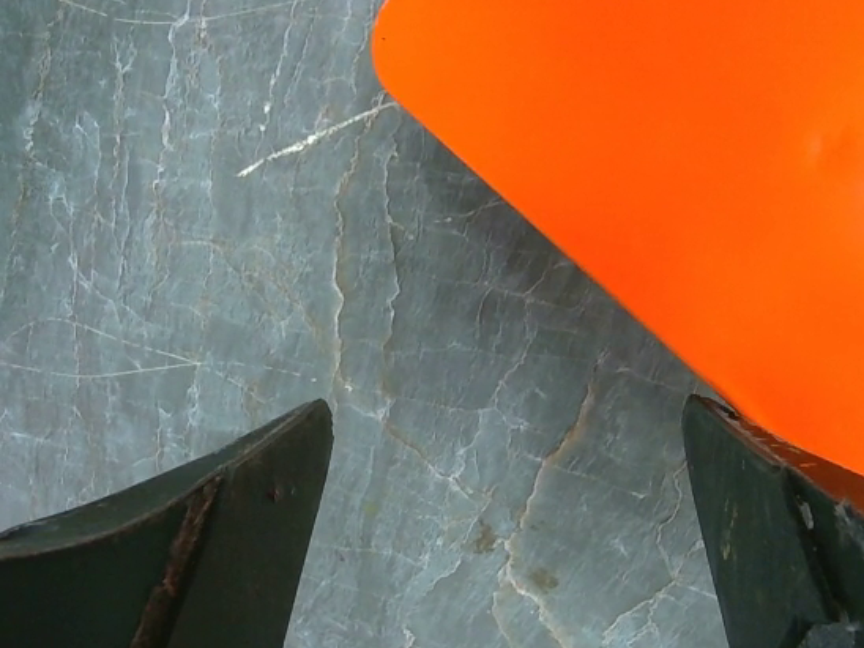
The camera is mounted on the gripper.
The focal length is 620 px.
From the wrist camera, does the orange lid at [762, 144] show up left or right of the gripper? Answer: right
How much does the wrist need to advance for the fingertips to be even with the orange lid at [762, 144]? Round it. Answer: 3 cm
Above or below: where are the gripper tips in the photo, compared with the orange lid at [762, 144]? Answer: below
